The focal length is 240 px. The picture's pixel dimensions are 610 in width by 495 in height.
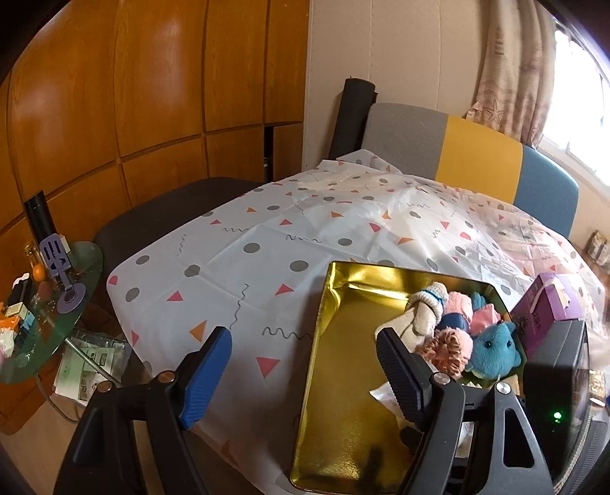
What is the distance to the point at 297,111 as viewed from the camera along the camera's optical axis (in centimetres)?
122.6

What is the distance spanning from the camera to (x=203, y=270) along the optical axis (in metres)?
0.37

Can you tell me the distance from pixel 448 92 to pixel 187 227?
52.02 inches

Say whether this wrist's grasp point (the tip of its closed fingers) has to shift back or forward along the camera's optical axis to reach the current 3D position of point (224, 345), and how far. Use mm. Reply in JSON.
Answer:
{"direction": "back", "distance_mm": 27}

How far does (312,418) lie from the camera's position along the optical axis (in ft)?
0.65

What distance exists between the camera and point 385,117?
0.88m

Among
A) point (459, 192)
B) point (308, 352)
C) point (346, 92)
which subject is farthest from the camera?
point (346, 92)

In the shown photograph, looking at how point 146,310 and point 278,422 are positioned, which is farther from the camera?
point 146,310

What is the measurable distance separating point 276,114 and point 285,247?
1.05 meters

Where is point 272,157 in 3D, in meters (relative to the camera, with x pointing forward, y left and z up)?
(1.204, 0.172, 0.609)

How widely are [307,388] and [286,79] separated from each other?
1436 mm

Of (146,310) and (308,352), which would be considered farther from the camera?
(146,310)

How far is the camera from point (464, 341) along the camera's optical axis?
21.5 centimetres

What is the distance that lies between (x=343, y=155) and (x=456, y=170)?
537 mm

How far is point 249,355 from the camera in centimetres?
25.3

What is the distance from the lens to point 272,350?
0.851 feet

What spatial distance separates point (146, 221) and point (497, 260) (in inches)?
37.16

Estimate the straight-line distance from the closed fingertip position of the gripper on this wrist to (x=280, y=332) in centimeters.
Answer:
16.1

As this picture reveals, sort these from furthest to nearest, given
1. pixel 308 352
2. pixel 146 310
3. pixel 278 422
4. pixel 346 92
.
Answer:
pixel 346 92, pixel 146 310, pixel 308 352, pixel 278 422

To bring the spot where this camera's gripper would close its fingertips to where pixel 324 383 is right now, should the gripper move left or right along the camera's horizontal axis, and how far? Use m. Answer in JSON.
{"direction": "right", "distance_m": 0.024}

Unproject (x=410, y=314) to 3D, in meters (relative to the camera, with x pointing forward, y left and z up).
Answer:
(0.263, -0.133, -0.059)

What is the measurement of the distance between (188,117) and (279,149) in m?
0.61

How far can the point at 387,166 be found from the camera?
90.9cm

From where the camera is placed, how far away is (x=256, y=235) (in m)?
0.47

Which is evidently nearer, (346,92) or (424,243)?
(424,243)

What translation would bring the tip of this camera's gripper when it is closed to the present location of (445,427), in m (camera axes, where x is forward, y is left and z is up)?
(-0.083, -0.043, -0.014)

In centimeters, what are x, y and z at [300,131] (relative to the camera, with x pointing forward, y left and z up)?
(132.4, 1.6, 86.0)
